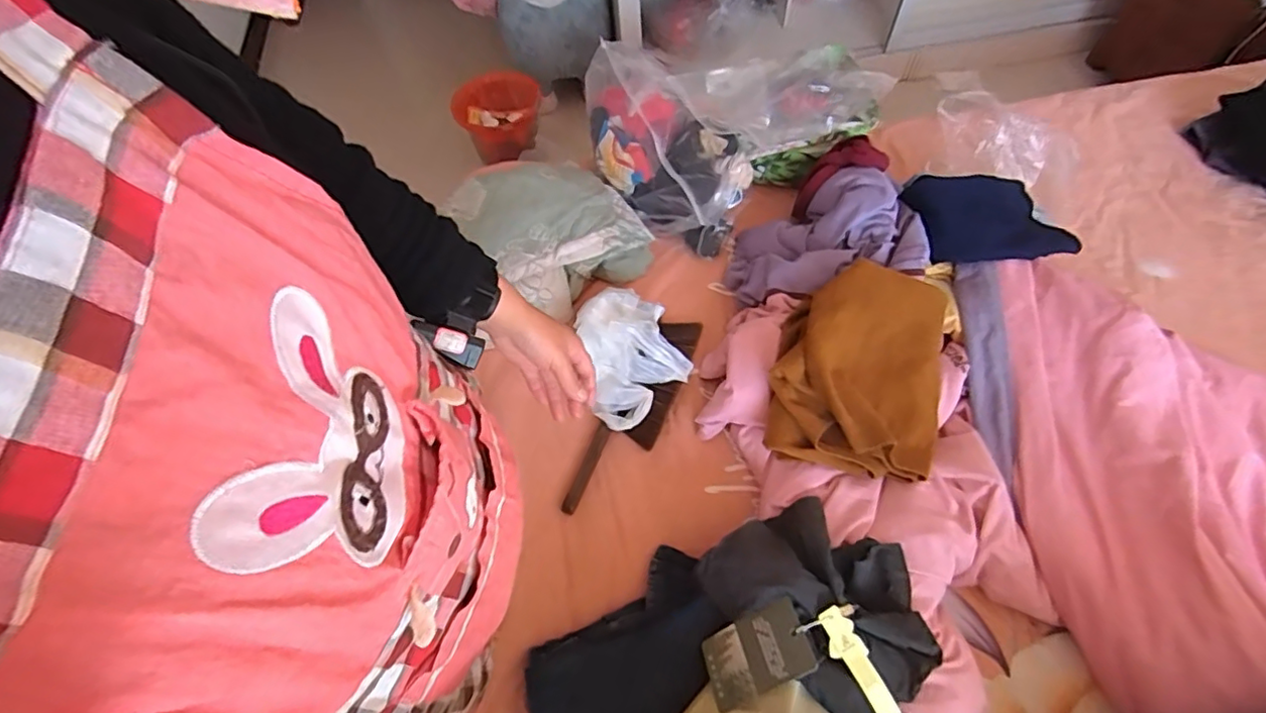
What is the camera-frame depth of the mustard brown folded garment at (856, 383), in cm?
80.8
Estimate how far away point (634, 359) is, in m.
0.861
